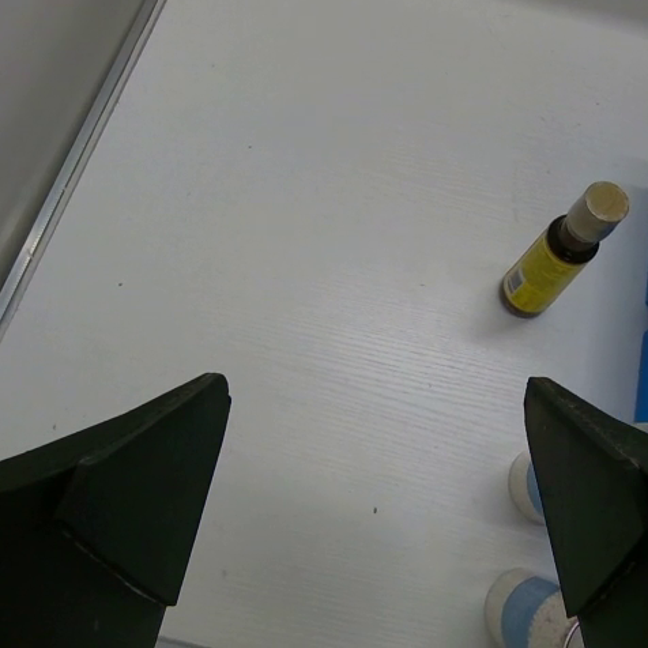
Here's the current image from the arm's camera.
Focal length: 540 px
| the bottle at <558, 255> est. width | 0.03m |
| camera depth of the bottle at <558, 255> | 0.35m |
